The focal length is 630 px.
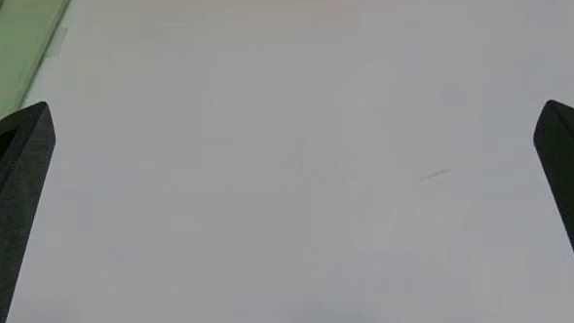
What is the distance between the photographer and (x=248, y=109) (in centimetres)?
31.9

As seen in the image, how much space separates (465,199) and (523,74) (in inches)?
4.50

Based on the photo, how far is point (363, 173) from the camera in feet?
0.949

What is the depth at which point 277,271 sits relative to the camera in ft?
0.803

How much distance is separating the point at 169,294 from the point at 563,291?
148 millimetres

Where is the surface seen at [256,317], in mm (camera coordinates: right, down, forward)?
(-11, 56, 228)

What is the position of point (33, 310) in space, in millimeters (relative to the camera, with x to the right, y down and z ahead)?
(-92, 54, 223)

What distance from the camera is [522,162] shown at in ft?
0.993

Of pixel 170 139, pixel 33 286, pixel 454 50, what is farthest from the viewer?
pixel 454 50

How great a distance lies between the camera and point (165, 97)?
1.060 feet

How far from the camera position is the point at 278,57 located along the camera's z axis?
0.356 m

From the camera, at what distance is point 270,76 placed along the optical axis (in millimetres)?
342

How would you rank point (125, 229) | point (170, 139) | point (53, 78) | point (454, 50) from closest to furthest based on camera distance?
1. point (125, 229)
2. point (170, 139)
3. point (53, 78)
4. point (454, 50)

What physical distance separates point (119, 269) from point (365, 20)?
9.01 inches

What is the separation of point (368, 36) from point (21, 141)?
300 millimetres

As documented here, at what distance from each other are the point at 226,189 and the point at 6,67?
15.1 centimetres

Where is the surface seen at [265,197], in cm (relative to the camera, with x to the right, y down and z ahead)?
(-1.0, 1.5, 27.3)

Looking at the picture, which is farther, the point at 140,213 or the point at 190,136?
the point at 190,136

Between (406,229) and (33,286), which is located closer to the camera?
(33,286)

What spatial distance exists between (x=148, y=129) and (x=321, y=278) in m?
0.116

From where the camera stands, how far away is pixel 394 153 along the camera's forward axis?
0.301 m

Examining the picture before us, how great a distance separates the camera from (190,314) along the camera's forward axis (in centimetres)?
22.7

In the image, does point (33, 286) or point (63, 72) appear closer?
point (33, 286)
